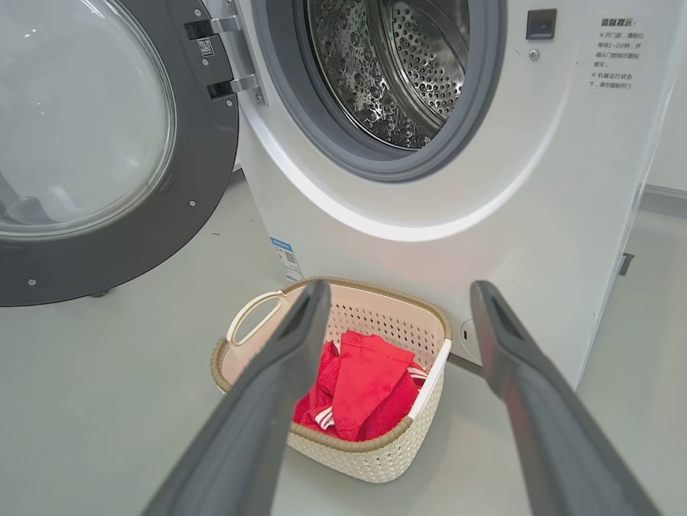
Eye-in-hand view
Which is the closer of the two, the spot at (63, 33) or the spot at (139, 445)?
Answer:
The spot at (63, 33).
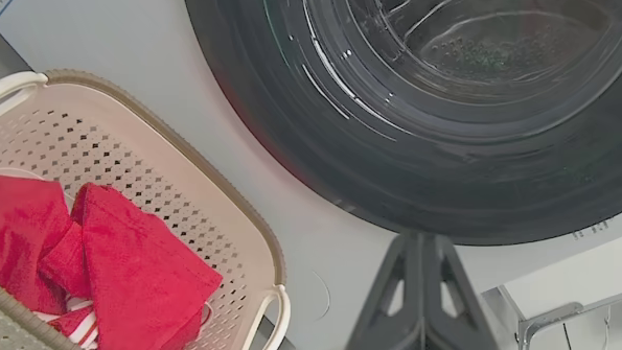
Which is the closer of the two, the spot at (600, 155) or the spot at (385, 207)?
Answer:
The spot at (600, 155).
